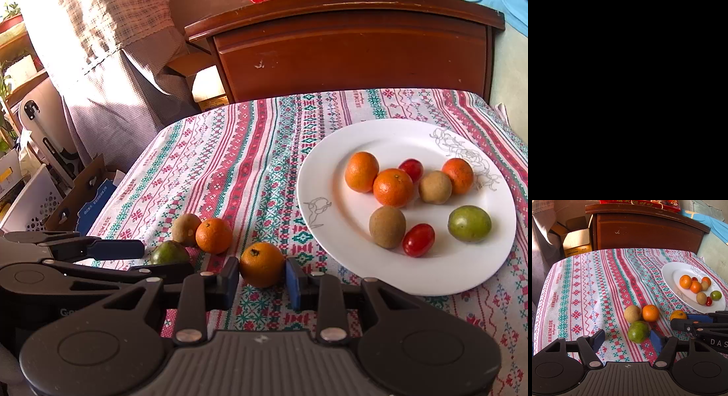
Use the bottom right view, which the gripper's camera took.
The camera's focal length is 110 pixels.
[request] Which sits in front relative to the camera, the green fruit at [638, 331] or the tangerine at [650, 313]?
[reply] The green fruit, it seems.
[request] Which sits in front relative to the camera, the brown fruit at [632, 314] or the dark wooden cabinet at [647, 230]?
[reply] The brown fruit, it seems.
[request] Which sits in front relative to the camera, point [610, 342] or point [658, 247]?
[reply] Point [610, 342], it seems.
[request] Which sits in front relative to the camera, point [673, 254] or point [625, 214]?
[reply] Point [625, 214], it seems.
